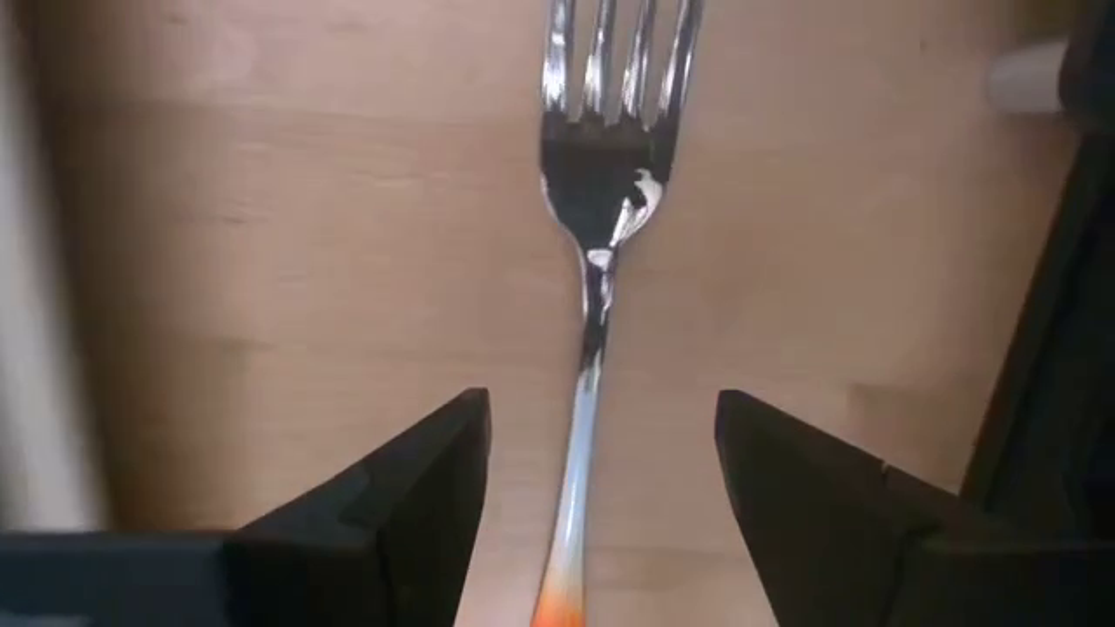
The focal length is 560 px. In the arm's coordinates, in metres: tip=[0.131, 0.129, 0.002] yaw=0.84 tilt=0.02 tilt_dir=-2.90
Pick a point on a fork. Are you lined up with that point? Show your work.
Fork: pixel (610, 147)
Going straight down, the gripper lands at: (607, 382)
Error right in the picture: about -0.001 m
Error up in the picture: about 0.047 m
Picture right, in the arm's axes = (cos(yaw), sin(yaw)) = (cos(0.84), sin(0.84)) = (0.667, 0.745)
Picture up, in the arm's axes = (-sin(yaw), cos(yaw)) = (-0.745, 0.667)
Move = error right * picture right + error up * picture up = -0.001 * (0.667, 0.745) + 0.047 * (-0.745, 0.667) = (-0.036, 0.031) m
Goal = tip + move = (0.131, 0.129) + (-0.036, 0.031) = (0.095, 0.160) m
Length of the move = sqrt((-0.036)^2 + 0.031^2) = 0.048 m
Lined up (within 0.02 m)? 0.048 >= 0.02, so no
